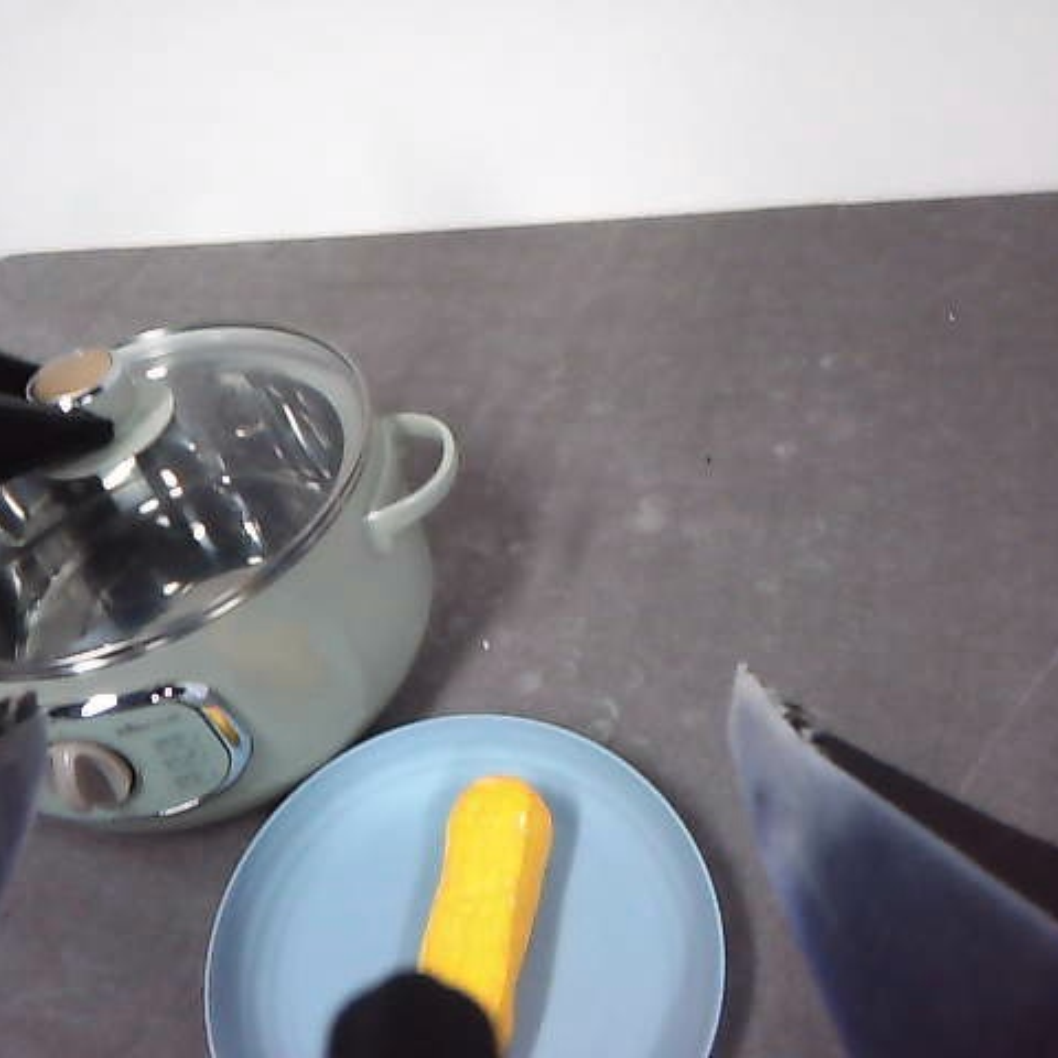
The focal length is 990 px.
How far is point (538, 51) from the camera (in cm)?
72.9
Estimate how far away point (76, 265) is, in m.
0.999
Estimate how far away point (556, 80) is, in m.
0.740
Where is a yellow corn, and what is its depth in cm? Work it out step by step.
Pixel: (499, 821)
Endpoints: (436, 898), (533, 919)
Size in pixels = √((533 − 436)² + (919 − 898)²) = 99 px
Actual size ≈ 3.8 cm
Distance from the camera = focal length × actual size / size in pixels = 990 × 3.8 / 99 = 38.0 cm
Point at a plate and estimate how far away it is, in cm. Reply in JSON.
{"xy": [322, 913], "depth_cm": 42.3}
